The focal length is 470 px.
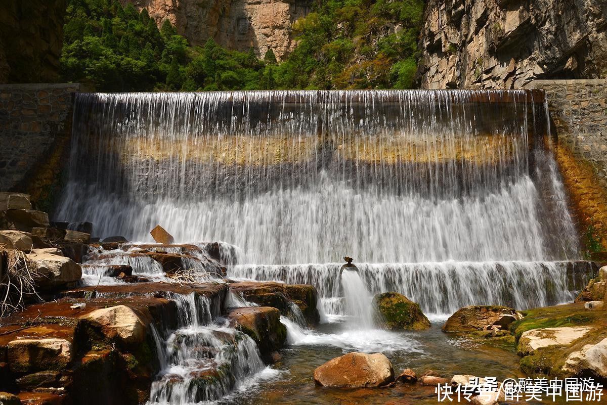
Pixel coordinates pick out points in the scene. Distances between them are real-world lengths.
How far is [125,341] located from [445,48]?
20.2m

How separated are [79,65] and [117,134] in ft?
64.8

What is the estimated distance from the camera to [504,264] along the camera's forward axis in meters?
10.5

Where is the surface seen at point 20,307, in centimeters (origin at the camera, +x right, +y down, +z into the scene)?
(-313, 117, 522)

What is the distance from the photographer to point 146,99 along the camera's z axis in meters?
14.0

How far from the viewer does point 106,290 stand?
6.12 m

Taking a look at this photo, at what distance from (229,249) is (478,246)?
21.6 feet

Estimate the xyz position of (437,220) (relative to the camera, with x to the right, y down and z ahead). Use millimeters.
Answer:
(3689, 502, 12984)

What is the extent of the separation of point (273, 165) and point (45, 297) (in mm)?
8634

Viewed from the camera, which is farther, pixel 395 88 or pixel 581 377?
pixel 395 88

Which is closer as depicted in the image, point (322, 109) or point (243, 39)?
point (322, 109)

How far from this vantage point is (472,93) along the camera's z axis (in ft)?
44.6

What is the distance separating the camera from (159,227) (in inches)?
481

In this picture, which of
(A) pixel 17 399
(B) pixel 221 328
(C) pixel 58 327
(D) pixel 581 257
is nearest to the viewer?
(A) pixel 17 399

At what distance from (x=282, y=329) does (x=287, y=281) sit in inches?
108

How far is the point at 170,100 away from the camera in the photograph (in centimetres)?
1400

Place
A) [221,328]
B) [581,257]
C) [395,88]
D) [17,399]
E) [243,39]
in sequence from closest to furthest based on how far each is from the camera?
[17,399]
[221,328]
[581,257]
[395,88]
[243,39]

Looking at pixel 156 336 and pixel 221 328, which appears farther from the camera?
pixel 221 328

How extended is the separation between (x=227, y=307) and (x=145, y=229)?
6.48 meters

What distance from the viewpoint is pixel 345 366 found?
557 centimetres

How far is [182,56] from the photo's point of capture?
134 ft

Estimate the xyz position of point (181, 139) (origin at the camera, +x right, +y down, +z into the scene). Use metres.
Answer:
(-3.62, -1.87, 13.94)

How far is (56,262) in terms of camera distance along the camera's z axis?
614 centimetres
